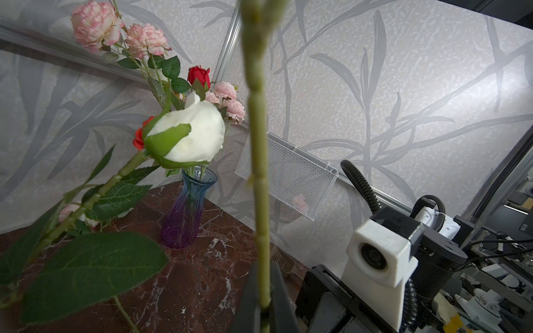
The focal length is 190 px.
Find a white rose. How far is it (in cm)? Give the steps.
Position in the image: (193, 135)
Endpoints: (154, 159), (220, 113)
Size in the image = √((220 − 154)² + (159 − 113)²) = 80 px
Actual size ≈ 5.6 cm
Depth = focal length × actual size ÷ size in the image = 190 × 5.6 ÷ 80 = 13.3 cm
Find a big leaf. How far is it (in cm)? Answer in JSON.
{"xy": [86, 270], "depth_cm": 9.2}
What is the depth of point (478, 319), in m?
0.905
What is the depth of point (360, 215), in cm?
71.0
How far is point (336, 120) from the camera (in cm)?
70.0
